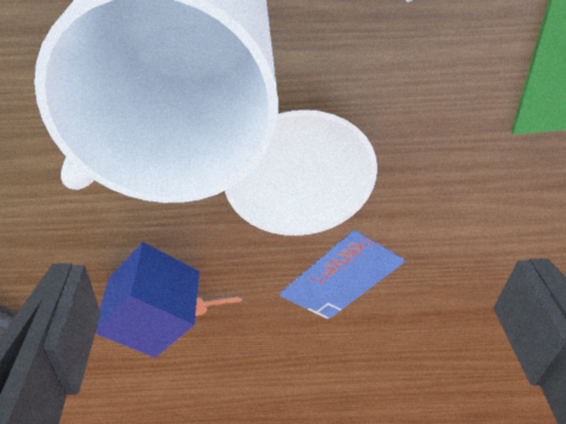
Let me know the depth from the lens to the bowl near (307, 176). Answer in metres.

Estimated at 0.306 metres.

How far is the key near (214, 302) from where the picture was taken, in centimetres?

38.1 centimetres, roughly.

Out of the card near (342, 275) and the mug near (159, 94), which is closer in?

The mug is nearer the lens.

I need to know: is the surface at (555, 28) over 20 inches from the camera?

No.

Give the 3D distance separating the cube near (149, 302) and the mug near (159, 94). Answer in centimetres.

The distance is about 13.8 centimetres.

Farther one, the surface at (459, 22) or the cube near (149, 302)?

The cube near (149, 302), I'd say.

